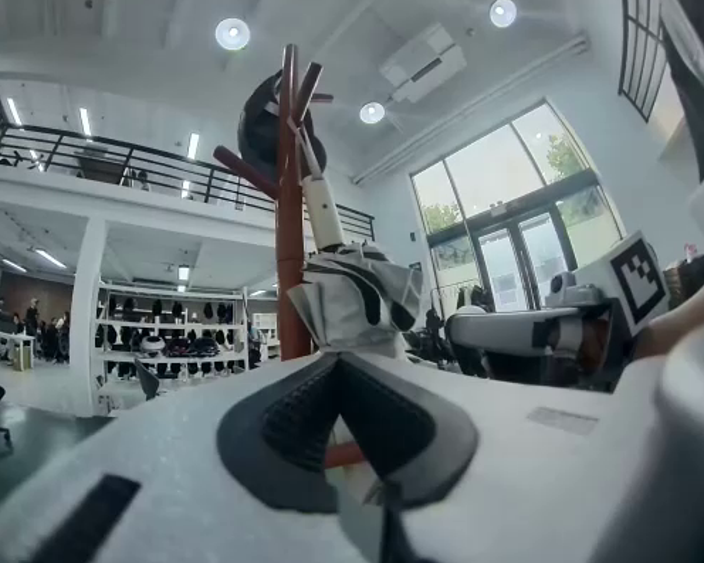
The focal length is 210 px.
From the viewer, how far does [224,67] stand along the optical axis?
2.373m

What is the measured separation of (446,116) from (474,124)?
67.2 cm

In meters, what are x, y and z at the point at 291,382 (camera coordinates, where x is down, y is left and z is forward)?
(0.041, 0.023, 0.081)

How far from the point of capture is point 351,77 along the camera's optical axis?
3103mm

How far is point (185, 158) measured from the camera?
2530 mm

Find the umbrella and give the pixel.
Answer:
(354, 304)

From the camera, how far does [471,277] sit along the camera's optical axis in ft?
13.469

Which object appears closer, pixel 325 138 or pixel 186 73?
pixel 186 73

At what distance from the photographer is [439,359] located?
3.842 meters

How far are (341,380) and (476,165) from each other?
5.172 m

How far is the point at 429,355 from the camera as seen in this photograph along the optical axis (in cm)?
375.1

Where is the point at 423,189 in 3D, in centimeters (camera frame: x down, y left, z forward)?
(-217.4, -176.3, 476.2)

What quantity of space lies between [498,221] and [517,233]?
409mm

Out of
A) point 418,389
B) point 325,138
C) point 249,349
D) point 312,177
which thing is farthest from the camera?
point 325,138

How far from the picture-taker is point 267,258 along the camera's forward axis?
3722 mm

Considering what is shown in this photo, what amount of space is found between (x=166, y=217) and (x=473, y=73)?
6.033 meters

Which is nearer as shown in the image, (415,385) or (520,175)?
(415,385)

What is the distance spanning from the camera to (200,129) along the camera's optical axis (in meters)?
3.141
